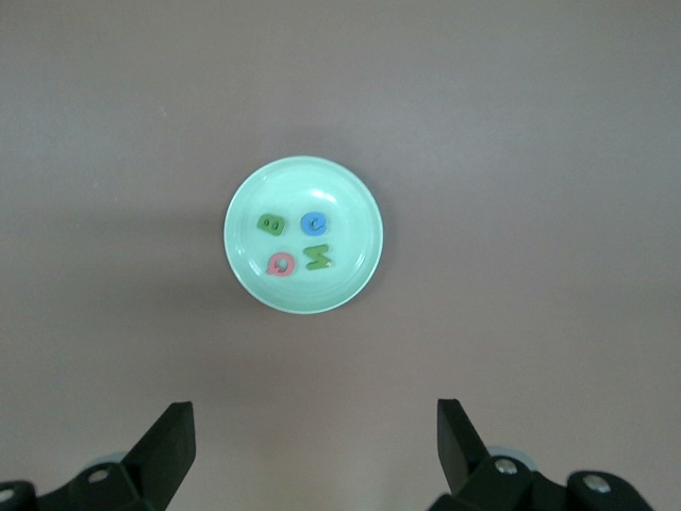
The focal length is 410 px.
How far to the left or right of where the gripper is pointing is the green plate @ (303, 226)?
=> Seen from the wrist camera, the green plate is offset from the fingertips by 36 millimetres left.
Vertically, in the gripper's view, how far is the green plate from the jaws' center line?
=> In the wrist view, the vertical jog that puts the tool tip in line with the green plate is 57 millimetres up.
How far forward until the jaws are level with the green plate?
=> The axial distance from the jaws to the green plate is 375 millimetres.
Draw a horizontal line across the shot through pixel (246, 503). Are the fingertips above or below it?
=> In the shot, the fingertips are above pixel (246, 503).
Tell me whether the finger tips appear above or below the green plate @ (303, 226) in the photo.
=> The finger tips appear below the green plate @ (303, 226) in the photo.
